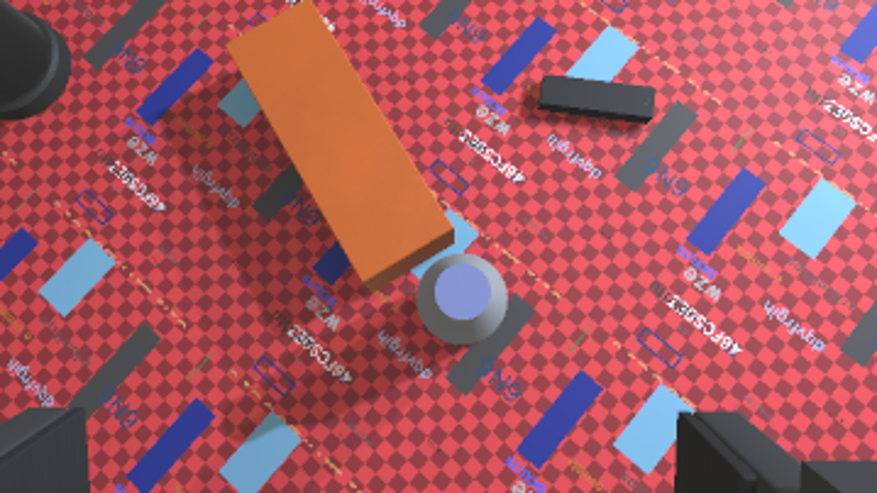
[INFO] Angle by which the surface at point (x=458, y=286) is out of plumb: 90 degrees
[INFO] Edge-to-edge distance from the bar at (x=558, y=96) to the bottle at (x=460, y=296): 14 centimetres
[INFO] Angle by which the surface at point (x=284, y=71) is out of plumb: 90 degrees
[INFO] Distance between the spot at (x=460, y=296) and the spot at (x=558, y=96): 21 centimetres
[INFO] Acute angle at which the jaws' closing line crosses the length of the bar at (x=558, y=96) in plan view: 9 degrees
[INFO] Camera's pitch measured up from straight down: 10 degrees
